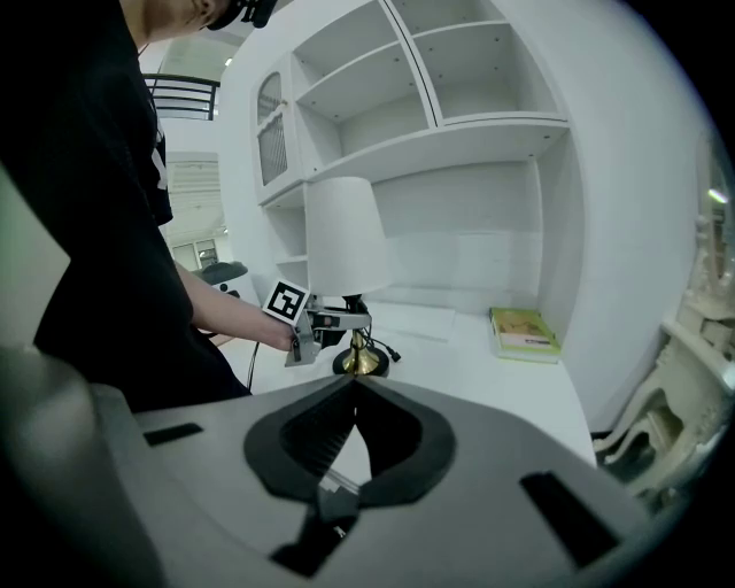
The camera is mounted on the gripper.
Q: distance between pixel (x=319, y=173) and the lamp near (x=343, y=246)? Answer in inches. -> 14.7 inches
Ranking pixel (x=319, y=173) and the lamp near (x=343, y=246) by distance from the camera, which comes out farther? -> pixel (x=319, y=173)
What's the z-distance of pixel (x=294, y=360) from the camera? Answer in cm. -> 29.7 centimeters
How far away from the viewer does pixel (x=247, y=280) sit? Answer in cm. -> 104.7 centimeters
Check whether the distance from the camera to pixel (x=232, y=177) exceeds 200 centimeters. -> no
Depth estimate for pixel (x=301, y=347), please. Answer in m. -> 0.297 meters
